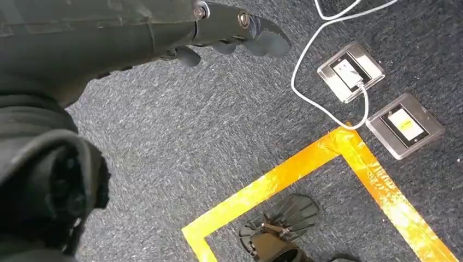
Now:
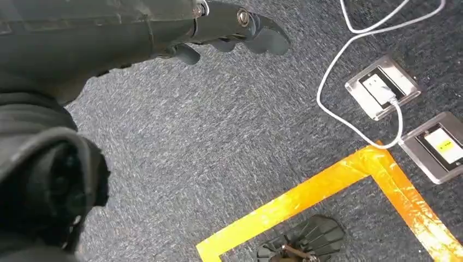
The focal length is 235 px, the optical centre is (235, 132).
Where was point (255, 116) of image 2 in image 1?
[234, 103]
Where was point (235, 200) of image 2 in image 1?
[217, 184]
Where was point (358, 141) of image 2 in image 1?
[330, 123]
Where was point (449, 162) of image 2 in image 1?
[409, 139]
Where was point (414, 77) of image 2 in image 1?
[379, 62]
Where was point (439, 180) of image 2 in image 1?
[400, 156]
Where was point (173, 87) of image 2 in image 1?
[152, 76]
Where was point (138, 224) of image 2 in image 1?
[124, 212]
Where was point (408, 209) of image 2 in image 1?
[373, 183]
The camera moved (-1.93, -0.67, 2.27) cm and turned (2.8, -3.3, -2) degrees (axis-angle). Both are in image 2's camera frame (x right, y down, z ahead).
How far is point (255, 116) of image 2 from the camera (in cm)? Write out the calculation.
Same point in image 1: (234, 103)
Lens distortion: small
With the camera's turn undone = (234, 103) rotated by (-2.8, 3.3, 2) degrees = (248, 115)
Parallax in x = 248 - 255 = -7 px, too small to triangulate
Depth ~ 65.7 cm
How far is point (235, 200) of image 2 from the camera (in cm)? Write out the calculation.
Same point in image 1: (217, 184)
Lens distortion: small
With the camera's turn undone = (217, 184) rotated by (-2.8, 3.3, 2) degrees = (228, 196)
Parallax in x = 228 - 235 = -7 px, too small to triangulate
Depth ~ 65.9 cm
